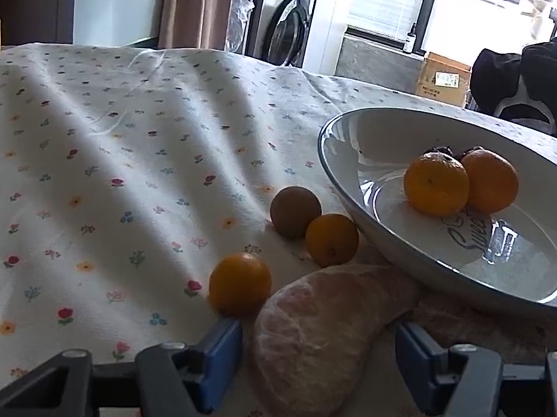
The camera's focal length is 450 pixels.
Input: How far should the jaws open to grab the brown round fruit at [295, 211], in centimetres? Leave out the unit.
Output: 2.2
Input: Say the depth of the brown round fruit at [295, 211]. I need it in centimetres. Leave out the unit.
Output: 22.0
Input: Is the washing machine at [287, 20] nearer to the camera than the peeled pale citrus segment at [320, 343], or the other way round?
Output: peeled pale citrus segment
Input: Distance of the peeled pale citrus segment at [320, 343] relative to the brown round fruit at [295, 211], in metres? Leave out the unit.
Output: 0.084
